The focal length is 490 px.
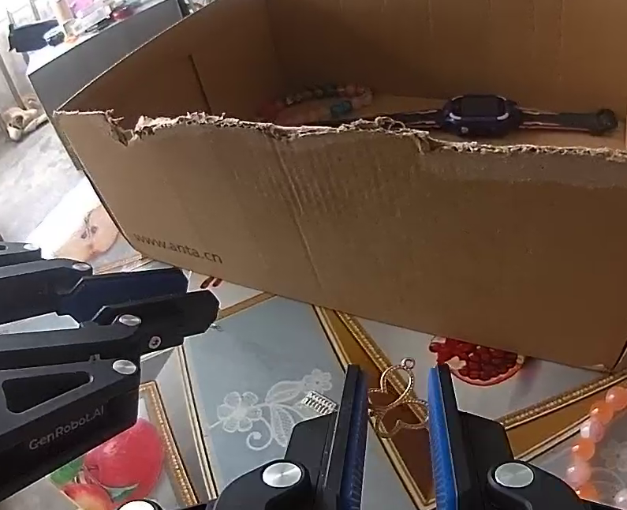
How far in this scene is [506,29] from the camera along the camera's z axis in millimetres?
294

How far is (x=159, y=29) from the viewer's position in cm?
144.4

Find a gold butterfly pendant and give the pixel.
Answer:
(401,402)

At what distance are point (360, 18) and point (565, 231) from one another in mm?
279

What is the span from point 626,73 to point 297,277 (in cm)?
25.9

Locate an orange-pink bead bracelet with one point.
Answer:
[625, 444]

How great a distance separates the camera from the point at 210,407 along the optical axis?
0.221 metres

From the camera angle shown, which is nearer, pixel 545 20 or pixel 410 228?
pixel 410 228

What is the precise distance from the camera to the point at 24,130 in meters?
2.037

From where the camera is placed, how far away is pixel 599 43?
0.262 meters

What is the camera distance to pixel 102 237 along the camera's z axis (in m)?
0.341

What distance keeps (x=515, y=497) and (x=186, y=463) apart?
17.3 cm

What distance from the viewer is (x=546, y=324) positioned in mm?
173

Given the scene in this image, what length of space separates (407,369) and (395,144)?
10.8 cm

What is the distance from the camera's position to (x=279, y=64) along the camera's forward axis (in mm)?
410

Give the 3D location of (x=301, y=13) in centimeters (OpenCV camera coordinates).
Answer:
(-1.7, -19.9, 36.7)

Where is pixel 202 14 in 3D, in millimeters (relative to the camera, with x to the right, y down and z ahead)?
(-88, -174, 319)

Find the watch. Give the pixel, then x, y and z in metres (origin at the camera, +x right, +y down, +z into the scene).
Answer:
(482, 111), at (0.113, -0.100, 0.308)

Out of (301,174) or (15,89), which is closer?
(301,174)

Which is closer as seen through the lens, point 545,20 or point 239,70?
point 545,20
